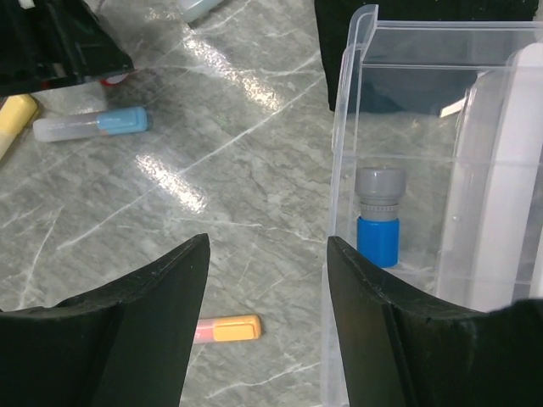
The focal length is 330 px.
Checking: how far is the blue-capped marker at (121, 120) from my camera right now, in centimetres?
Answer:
31.6cm
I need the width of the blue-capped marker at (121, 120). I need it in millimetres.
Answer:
23mm
